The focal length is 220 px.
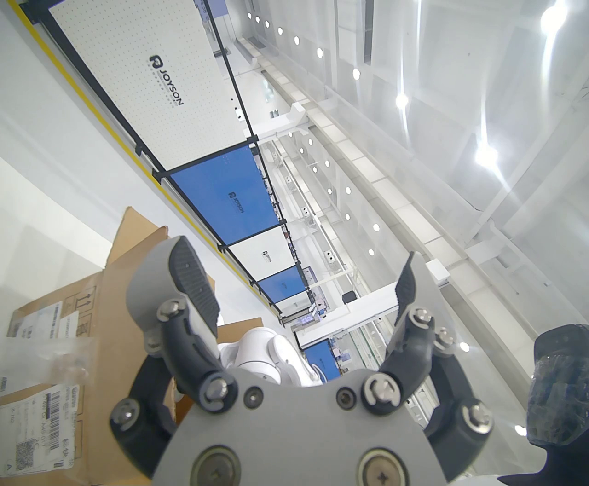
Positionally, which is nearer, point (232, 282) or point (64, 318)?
point (64, 318)

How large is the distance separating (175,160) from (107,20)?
3.736ft

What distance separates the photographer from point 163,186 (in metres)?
2.36

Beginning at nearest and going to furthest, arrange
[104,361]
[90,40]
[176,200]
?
[104,361] < [90,40] < [176,200]

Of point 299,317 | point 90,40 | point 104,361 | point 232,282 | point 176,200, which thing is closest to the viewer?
point 104,361

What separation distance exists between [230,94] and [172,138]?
2.316ft

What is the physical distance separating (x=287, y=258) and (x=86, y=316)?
12.968 feet

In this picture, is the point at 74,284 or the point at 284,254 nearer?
the point at 74,284

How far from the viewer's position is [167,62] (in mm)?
1641

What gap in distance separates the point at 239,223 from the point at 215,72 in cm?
183.2

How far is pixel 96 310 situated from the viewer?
9.15 inches

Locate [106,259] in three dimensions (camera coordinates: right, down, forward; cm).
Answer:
(-44.8, 3.8, 48.5)

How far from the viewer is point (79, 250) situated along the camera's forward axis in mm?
429

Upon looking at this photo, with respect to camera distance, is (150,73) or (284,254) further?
(284,254)

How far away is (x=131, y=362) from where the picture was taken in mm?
187

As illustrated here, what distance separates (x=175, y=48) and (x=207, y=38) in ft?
0.86

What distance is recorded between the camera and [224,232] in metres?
3.24

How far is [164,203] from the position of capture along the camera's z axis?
2.24 m

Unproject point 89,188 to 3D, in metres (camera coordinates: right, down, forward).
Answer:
(-1.360, -0.352, 1.337)

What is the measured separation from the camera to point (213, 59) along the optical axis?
5.705 ft

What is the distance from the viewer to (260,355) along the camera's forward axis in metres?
0.33

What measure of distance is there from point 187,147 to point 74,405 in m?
2.48

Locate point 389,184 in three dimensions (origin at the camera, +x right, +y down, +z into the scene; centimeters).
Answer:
(230.3, -153.0, 573.3)
